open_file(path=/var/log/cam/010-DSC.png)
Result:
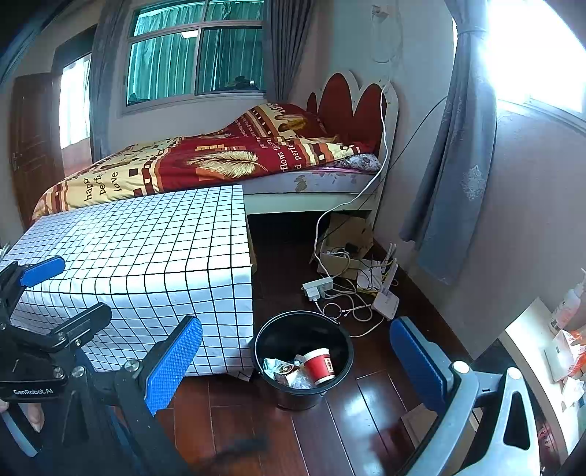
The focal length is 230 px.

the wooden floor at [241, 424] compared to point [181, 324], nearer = Point [181, 324]
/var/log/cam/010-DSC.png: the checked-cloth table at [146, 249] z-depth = 44.9 centimeters
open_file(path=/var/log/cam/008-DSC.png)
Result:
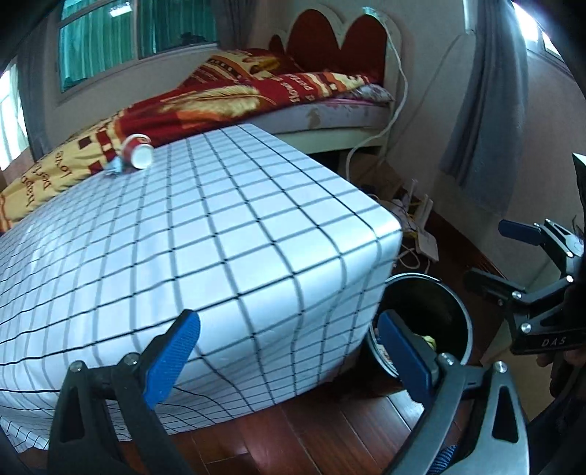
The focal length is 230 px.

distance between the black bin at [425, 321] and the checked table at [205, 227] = 51.7 centimeters
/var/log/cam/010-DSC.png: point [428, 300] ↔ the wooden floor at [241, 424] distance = 89.1 centimeters
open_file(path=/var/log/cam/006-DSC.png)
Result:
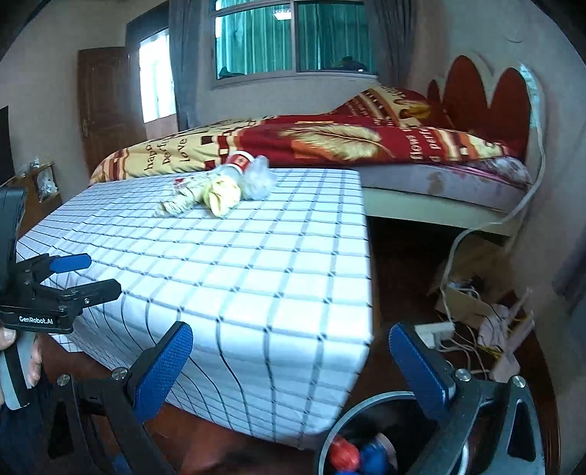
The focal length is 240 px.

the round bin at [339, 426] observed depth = 24.5 centimeters
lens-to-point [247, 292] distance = 22.3 centimeters
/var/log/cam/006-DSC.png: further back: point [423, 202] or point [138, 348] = Point [423, 202]
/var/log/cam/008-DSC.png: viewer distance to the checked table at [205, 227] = 22.1 centimeters
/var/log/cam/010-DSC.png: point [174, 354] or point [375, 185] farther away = Point [375, 185]
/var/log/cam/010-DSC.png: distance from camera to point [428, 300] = 87.2 centimeters
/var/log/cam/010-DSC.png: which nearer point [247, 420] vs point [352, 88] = Point [247, 420]
